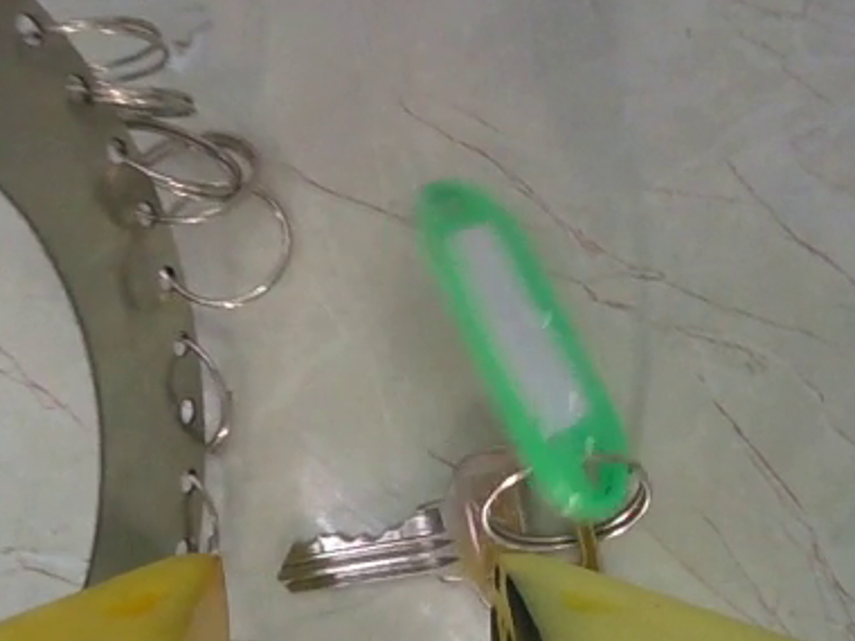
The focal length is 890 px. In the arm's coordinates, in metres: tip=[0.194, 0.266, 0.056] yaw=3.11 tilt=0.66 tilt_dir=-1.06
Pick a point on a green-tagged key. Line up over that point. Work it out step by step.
Green-tagged key: pixel (541, 378)
Going straight down, the gripper lands at: (470, 522)
Error right in the image ~ 0.013 m
Error up in the image ~ 0.022 m
Image right, in the arm's axes = (cos(yaw), sin(yaw)) = (cos(3.11), sin(3.11)) = (-1.000, 0.032)
Image up, in the arm's axes = (-sin(yaw), cos(yaw)) = (-0.032, -1.000)
Move = error right * image right + error up * image up = 0.013 * (-1.000, 0.032) + 0.022 * (-0.032, -1.000) = (-0.014, -0.022) m
New position = tip + move = (0.194, 0.266) + (-0.014, -0.022) = (0.180, 0.244) m
Length of the move = sqrt((-0.014)**2 + (-0.022)**2) = 0.026 m
Lined up before the move (within 0.02 m)? 0.026 >= 0.02, so no
